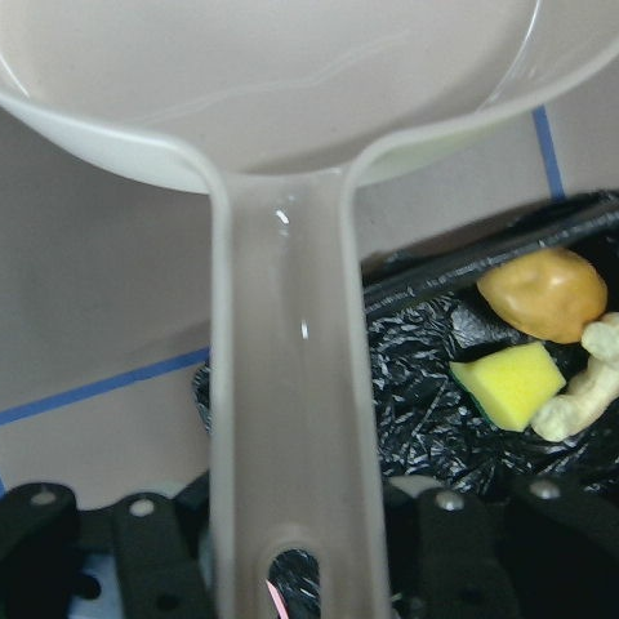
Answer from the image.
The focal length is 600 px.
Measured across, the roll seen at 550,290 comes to 7cm.
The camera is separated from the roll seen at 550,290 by 40cm.
